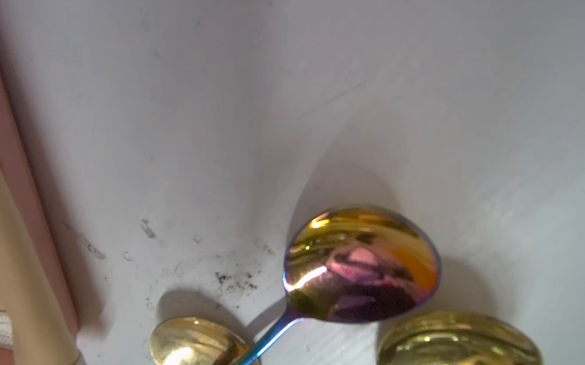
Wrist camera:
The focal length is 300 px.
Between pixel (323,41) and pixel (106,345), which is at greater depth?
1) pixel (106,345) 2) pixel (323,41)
1
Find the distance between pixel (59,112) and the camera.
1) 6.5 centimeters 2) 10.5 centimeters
2
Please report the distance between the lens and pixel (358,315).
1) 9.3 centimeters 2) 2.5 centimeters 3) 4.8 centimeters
1
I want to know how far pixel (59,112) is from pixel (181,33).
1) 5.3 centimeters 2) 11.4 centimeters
1
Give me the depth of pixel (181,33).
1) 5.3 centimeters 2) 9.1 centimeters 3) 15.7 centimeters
2
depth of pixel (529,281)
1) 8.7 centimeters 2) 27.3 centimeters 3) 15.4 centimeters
1
